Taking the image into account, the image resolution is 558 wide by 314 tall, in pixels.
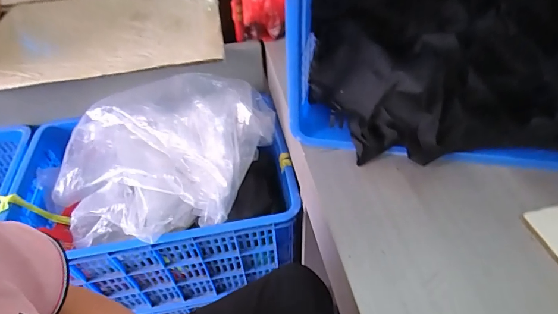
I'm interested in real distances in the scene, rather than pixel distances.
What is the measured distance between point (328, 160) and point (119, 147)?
487mm

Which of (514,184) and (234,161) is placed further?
(234,161)

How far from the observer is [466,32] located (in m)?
0.543

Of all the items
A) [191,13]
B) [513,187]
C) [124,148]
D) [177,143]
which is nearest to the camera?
[513,187]

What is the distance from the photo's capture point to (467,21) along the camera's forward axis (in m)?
0.537

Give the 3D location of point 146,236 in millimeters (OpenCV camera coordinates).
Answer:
(-237, 144, 632)

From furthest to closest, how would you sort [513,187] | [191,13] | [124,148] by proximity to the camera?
1. [191,13]
2. [124,148]
3. [513,187]

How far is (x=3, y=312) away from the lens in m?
0.220

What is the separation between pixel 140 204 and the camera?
0.666m

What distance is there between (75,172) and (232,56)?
1.436 feet

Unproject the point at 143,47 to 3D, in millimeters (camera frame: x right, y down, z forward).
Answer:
(-323, -260, 839)

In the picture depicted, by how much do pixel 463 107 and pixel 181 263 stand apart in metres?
0.608

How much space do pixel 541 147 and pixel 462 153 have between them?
0.373ft

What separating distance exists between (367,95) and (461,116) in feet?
0.454

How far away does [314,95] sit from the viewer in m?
0.622

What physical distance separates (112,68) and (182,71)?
155 mm

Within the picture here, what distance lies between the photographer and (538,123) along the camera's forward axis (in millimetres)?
494

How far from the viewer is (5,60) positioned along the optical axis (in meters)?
0.818

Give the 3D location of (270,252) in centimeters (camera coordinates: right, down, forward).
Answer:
(-1.8, 21.3, 78.4)

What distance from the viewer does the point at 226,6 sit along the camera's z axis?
110.2 centimetres

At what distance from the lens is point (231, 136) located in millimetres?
727

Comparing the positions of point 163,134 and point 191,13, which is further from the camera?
point 191,13

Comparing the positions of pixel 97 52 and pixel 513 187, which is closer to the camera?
pixel 513 187
